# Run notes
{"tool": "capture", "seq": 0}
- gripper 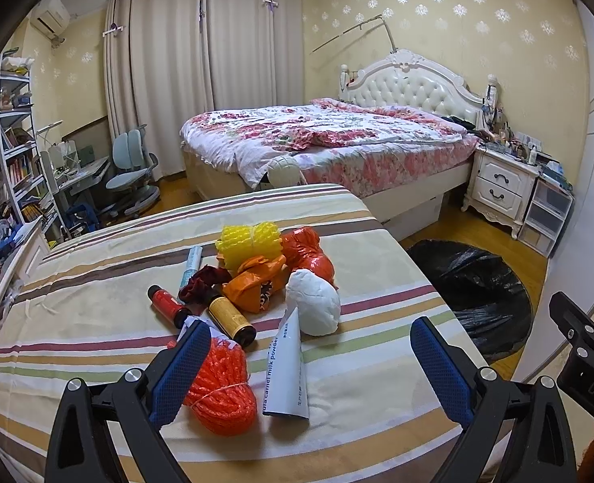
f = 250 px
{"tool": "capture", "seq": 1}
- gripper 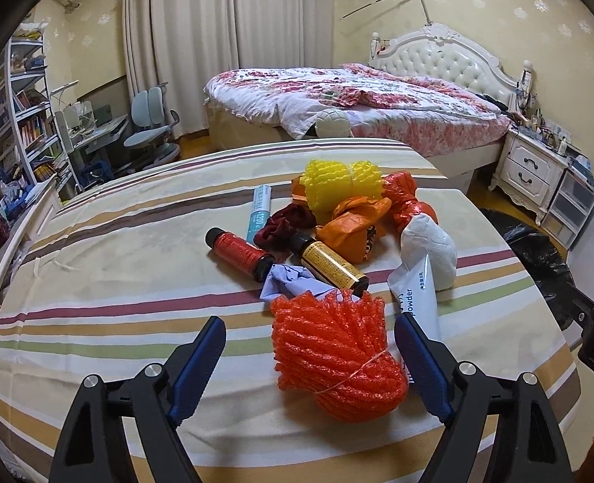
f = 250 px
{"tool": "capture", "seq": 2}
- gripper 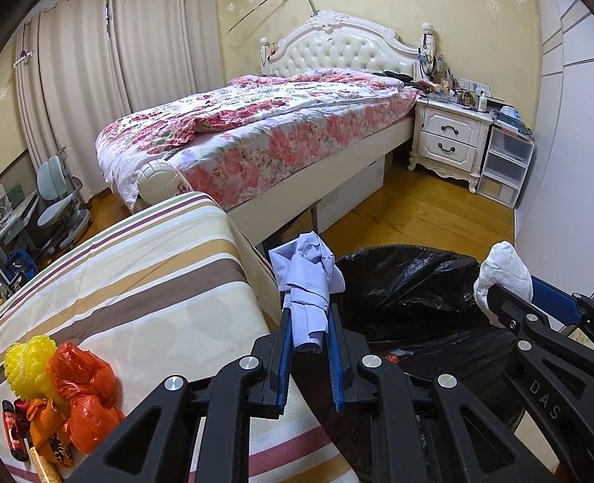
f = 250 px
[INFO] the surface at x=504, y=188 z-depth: 119 cm.
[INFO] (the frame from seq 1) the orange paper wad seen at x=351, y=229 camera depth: 18 cm.
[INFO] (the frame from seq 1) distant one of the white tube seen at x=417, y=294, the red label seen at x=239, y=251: The red label.
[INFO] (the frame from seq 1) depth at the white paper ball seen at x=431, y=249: 16 cm.
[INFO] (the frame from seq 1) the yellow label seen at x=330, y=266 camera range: 17 cm.
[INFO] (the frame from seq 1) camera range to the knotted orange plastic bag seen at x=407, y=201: 21 cm.
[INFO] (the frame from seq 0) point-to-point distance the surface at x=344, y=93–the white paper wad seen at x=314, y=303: 313 cm.
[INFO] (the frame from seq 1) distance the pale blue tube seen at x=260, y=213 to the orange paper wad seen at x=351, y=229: 10 cm.
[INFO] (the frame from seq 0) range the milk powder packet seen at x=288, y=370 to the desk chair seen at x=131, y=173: 249 cm.
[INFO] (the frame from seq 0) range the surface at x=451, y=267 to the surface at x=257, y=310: 39 cm.
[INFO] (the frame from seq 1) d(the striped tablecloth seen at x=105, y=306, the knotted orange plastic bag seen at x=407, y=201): 30 cm.
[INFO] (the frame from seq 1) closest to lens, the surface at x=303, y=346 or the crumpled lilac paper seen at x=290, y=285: The surface at x=303, y=346.
